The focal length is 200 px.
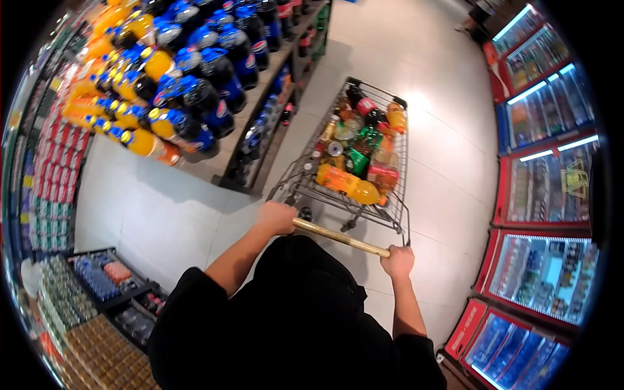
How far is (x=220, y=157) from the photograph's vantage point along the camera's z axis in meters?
0.71

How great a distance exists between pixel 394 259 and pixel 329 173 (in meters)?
0.39

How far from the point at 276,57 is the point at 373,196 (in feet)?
2.42

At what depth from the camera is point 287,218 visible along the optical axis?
57.3 cm

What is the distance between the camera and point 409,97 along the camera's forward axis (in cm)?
179.0

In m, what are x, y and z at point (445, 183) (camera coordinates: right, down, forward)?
(2.112, -0.232, 2.352)

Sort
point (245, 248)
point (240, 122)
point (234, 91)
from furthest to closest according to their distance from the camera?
1. point (240, 122)
2. point (234, 91)
3. point (245, 248)

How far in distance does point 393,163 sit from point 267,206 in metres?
0.56

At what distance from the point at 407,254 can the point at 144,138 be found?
3.196 ft

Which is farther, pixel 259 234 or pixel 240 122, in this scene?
pixel 240 122

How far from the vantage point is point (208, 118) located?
56.0 cm

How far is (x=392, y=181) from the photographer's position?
764mm

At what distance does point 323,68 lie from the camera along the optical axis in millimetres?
1633

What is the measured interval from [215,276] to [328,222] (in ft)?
3.97

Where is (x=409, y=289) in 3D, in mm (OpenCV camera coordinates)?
(333, 278, 500)

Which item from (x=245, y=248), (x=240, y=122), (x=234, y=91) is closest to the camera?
(x=245, y=248)

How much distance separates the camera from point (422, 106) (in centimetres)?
180.4

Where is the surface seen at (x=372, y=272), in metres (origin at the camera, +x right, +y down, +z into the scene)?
(0.573, 0.589, 1.451)

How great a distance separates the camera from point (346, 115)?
0.91 m

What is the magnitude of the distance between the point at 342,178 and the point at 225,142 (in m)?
0.48

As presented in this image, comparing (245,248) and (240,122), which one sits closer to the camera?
(245,248)

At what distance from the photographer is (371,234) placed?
63.93 inches
